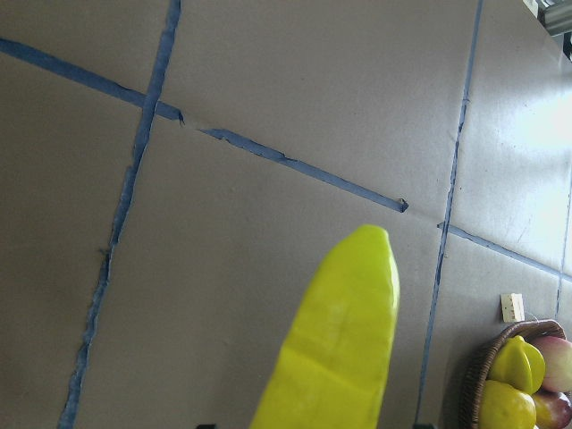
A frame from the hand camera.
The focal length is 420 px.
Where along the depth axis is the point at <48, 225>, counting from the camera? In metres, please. 0.263 metres
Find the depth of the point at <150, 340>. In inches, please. 12.0 inches
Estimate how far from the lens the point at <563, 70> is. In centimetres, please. 76.6 centimetres
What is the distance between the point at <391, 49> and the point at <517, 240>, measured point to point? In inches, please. 15.3 inches
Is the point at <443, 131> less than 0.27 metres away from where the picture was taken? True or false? false
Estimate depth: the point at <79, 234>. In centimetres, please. 27.4 centimetres
